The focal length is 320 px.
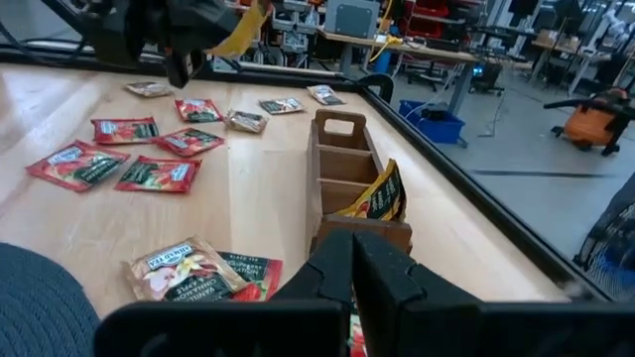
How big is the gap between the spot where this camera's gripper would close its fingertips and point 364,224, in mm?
123

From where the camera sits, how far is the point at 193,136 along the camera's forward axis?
439 millimetres

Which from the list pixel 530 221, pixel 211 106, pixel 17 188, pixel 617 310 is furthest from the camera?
pixel 530 221

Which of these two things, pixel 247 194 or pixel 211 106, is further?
pixel 211 106

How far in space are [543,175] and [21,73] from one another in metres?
3.15

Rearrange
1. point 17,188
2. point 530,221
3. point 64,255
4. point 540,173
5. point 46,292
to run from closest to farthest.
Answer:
point 46,292
point 64,255
point 17,188
point 530,221
point 540,173

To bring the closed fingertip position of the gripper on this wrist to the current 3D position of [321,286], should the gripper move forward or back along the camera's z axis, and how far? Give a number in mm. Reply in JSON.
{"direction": "back", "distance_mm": 46}

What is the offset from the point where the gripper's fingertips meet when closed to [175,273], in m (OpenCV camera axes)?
(-0.117, 0.050, 0.125)

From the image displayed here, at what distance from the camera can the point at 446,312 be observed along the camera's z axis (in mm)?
43

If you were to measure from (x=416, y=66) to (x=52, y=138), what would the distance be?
15.620 ft

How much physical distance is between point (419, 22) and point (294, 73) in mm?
3923

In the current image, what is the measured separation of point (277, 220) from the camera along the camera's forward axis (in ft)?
1.06

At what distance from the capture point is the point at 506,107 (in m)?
4.28

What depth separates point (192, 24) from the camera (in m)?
0.30

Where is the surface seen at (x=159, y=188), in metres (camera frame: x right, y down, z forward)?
(-0.165, 0.009, 0.330)

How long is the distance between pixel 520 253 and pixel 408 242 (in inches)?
7.44

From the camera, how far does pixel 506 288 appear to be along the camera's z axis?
11.41 inches

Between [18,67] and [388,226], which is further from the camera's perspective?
[18,67]

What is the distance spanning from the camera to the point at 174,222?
29.6cm

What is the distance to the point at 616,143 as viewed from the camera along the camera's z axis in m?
3.34

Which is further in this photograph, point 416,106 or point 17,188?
point 416,106

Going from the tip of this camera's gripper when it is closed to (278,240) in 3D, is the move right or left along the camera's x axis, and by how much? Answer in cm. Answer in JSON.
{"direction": "left", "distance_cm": 4.9}

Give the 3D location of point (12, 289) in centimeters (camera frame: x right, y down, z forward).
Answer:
(-20.5, 7.3, 21.3)

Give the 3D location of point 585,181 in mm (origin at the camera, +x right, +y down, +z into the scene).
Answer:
(2217, 17, 2644)

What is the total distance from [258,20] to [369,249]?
0.28 metres

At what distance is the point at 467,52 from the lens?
258.1 cm

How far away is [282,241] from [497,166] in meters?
2.79
